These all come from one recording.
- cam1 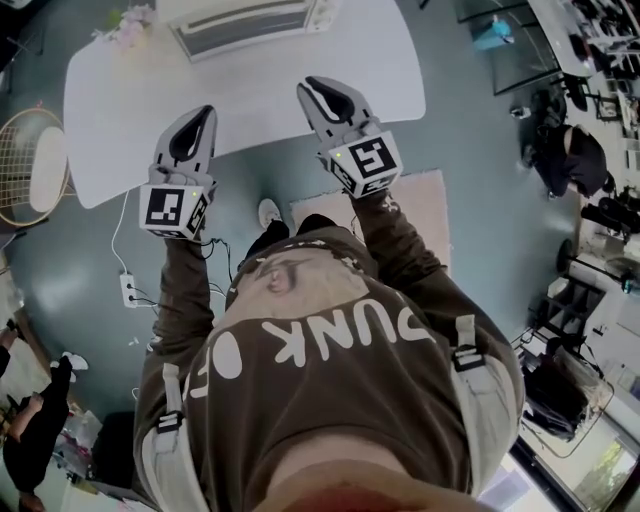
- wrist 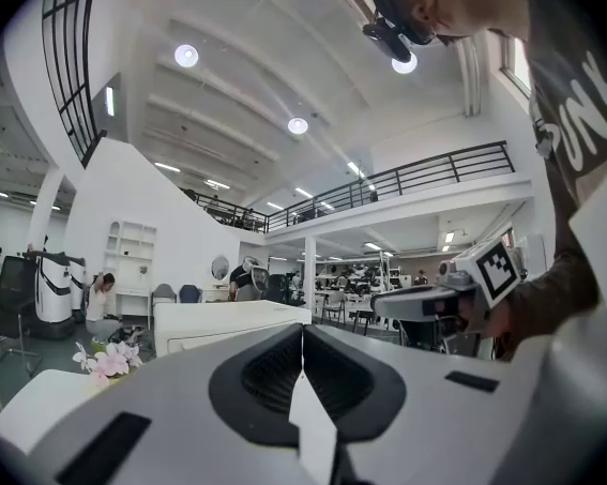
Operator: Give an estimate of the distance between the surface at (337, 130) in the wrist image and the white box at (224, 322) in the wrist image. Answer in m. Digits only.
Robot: 6.36
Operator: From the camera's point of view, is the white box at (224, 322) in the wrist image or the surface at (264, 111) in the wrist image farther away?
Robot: surface at (264, 111) in the wrist image
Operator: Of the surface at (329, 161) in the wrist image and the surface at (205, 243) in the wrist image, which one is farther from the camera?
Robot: surface at (329, 161) in the wrist image
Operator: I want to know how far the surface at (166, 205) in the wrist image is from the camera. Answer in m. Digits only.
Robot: 2.84
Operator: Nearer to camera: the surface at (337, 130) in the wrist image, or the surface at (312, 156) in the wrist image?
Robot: surface at (337, 130) in the wrist image
